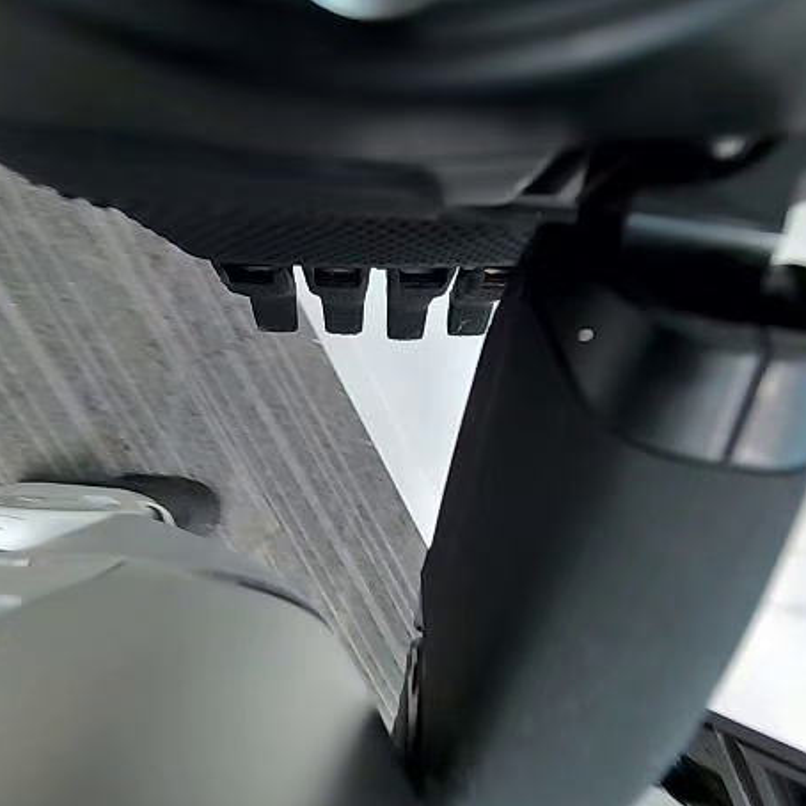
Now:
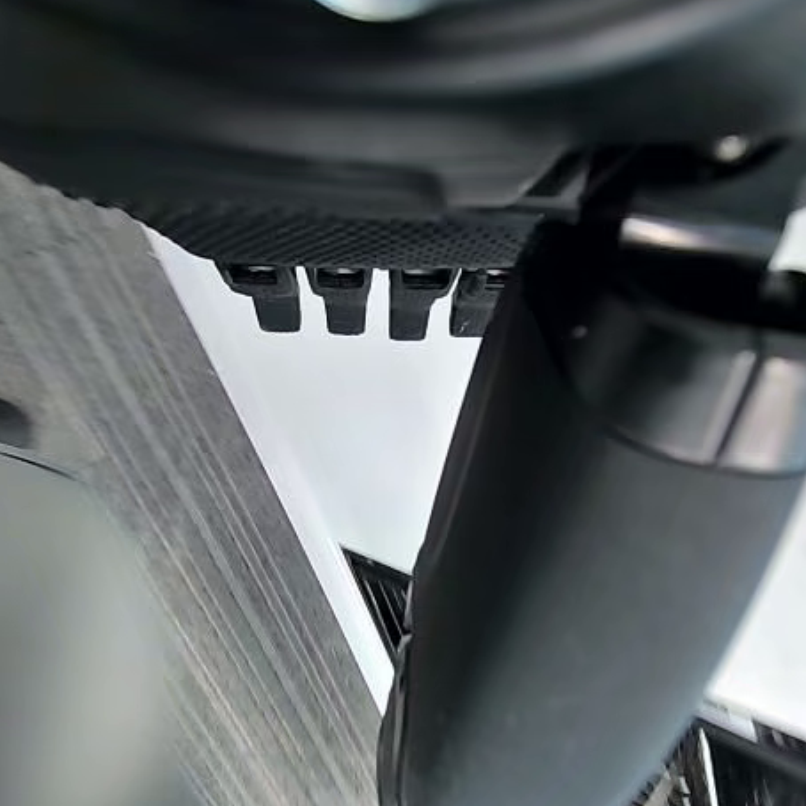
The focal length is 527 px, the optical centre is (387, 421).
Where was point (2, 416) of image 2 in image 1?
[197, 496]
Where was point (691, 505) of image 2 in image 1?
on the gripper
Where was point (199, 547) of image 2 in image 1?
[363, 614]
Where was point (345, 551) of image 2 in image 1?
hidden
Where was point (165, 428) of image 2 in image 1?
[330, 499]
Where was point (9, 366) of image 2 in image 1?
[203, 452]
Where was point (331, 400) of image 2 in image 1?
hidden
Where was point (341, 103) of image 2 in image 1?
on the gripper
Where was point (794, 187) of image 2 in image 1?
on the gripper
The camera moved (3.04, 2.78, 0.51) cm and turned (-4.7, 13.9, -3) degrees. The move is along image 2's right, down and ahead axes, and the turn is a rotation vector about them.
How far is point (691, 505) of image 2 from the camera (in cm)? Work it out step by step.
In image 1: it moves with the camera, so can't triangulate
Estimated depth ≈ 4.5 cm
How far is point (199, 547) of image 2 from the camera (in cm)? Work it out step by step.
In image 1: (363, 614)
Lens distortion: small
With the camera's turn undone = (363, 614) rotated by (4.7, -13.9, 3) degrees = (224, 568)
Disparity in x = 224 − 199 = 25 px
Pixels from centre = 224 − 387 = -163 px
Depth = (focal length × move right − pixels from centre × move ahead) / disparity = (527 × 3.04 − (-163) × 0.51) / 25 = (1602.08 − (-83.13)) / 25 = 1685.21 / 25 = 67.4 cm
